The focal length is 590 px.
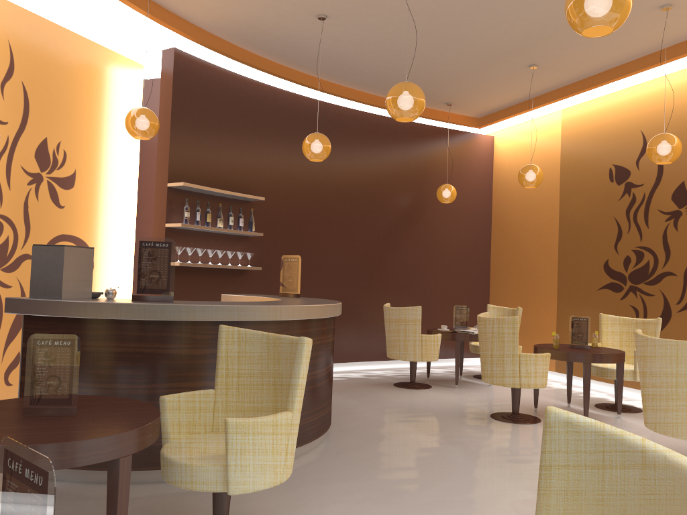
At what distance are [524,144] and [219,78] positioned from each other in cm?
483

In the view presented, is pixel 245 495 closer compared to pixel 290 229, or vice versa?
pixel 245 495

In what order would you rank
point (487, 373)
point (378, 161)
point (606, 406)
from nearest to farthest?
point (487, 373) → point (606, 406) → point (378, 161)

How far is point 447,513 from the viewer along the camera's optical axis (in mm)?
3332

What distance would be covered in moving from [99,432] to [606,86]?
290 inches

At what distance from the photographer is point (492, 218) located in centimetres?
992

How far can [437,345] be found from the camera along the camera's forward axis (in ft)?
23.7

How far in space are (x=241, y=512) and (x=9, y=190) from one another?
13.5ft

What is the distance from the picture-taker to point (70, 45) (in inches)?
246

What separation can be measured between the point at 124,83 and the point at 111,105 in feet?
1.16

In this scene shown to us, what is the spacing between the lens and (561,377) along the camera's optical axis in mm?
8482

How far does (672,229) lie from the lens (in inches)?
272

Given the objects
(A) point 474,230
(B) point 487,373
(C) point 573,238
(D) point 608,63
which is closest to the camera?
(B) point 487,373

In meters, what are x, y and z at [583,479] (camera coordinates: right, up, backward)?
(0.50, -0.47, -1.25)

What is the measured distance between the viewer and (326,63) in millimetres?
7472

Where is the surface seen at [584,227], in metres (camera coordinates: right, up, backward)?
(3.28, 0.41, -8.10)

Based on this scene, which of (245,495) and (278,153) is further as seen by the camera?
(278,153)

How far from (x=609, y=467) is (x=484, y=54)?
21.4 ft

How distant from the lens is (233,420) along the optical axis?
8.29 ft

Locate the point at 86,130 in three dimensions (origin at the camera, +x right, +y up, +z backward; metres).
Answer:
(-2.79, 1.38, -6.47)

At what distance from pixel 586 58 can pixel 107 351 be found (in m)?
6.19

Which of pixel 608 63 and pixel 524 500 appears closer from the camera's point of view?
pixel 524 500

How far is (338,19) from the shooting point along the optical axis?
6.21 m
